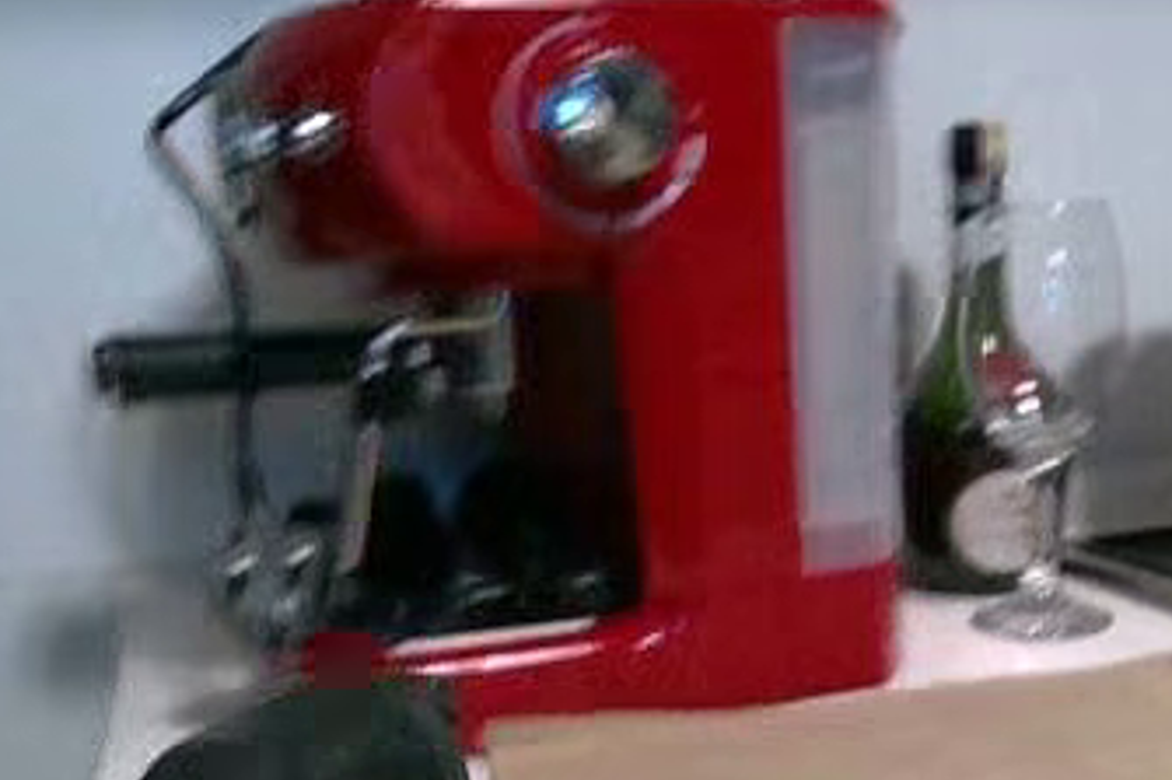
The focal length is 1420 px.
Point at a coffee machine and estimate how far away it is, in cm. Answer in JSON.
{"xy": [603, 208], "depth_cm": 49.6}
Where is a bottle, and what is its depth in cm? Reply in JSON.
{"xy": [967, 540], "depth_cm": 70.4}
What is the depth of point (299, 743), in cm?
8.0
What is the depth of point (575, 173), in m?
0.486
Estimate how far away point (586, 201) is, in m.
0.493
